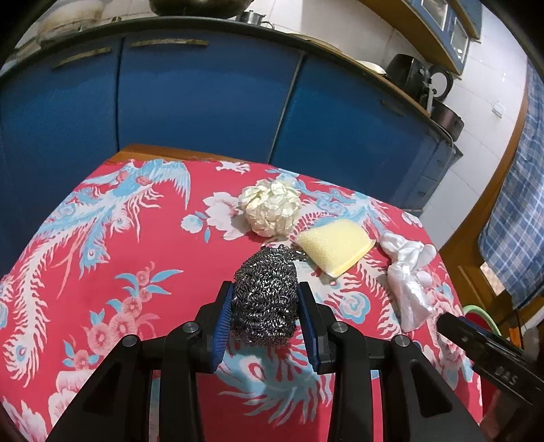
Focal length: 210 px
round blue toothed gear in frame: no
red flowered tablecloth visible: yes
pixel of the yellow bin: no yellow bin in view
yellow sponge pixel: column 334, row 246
